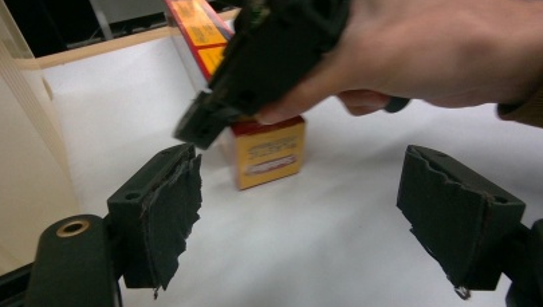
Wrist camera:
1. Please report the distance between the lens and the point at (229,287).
Looks like 17.4 centimeters.
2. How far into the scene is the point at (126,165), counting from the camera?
Roughly 24.9 centimeters.
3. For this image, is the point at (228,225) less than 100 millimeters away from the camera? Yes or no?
No
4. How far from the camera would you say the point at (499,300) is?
Depth: 16.4 centimeters.
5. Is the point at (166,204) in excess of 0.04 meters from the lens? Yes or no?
Yes
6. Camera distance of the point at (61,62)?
Somewhere near 39.4 centimeters.
